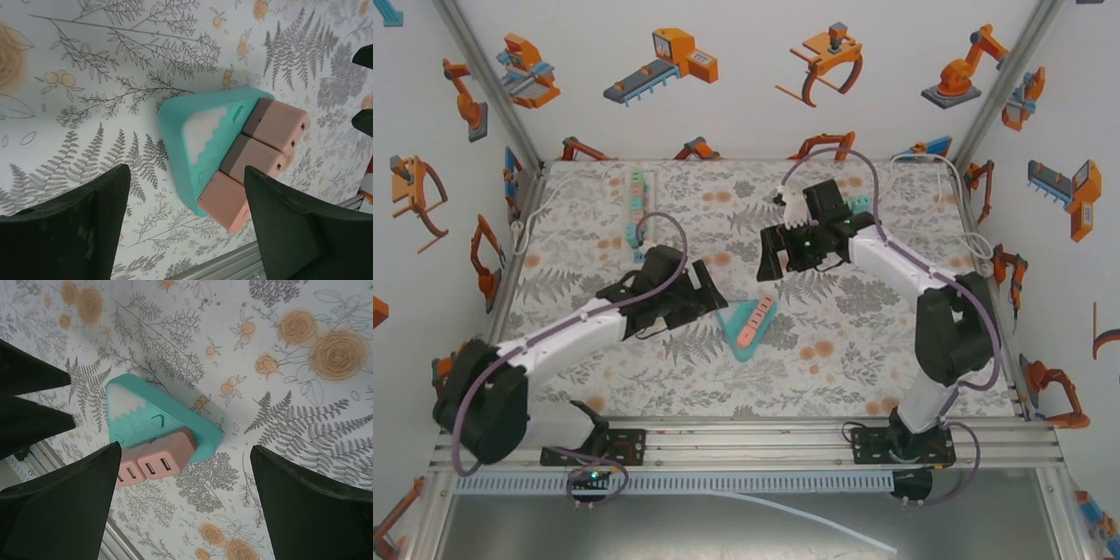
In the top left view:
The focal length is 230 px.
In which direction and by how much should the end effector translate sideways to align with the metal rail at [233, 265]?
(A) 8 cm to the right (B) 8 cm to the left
A

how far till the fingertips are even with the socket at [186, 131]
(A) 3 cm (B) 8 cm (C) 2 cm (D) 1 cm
A

